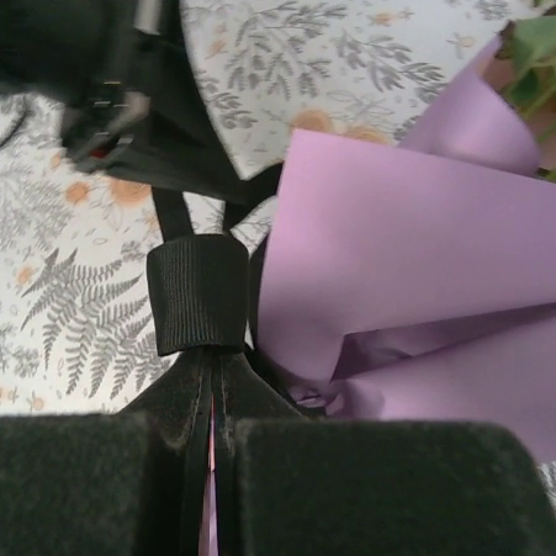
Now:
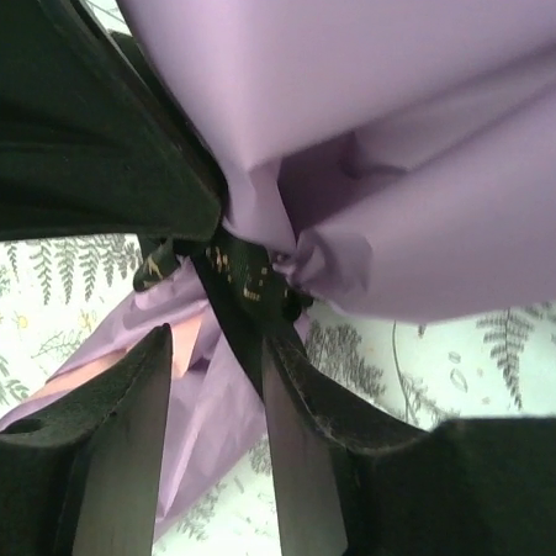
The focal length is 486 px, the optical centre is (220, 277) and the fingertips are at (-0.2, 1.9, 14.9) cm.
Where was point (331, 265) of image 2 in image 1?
[349, 406]
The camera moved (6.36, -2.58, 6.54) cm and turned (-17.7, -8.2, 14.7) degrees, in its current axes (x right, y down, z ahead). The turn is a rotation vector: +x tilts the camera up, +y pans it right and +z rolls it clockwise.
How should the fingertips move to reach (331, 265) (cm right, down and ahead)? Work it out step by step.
Match in image 1: (349, 406)
Lens distortion: small
Corrected for the turn = (349, 406) rotated by (17.7, 8.2, -14.7) degrees = (433, 210)
Shift in x = 433 - 331 = 102 px
Pixels from centre = 433 - 220 = 213 px
Depth = (focal length * move right - pixels from centre * move ahead) / shift = (486 * 6.36 - 213 * 6.54) / 102 = (3090.96 - 1393.02) / 102 = 1697.94 / 102 = 16.6 cm
Right of the camera = (x - centre x) * depth / focal length = (331 - 220) * 16.6 / 486 = 3.8 cm
Down from the camera = (y - centre y) * depth / focal length = (265 - 277) * 16.6 / 486 = -0.4 cm
Offset = (right, down, depth) - fingertips = (3.8, -0.4, 16.6) - (-0.2, 1.9, 14.9) = (4.0, -2.3, 1.7) cm
Would the fingertips close on that exact spot? no
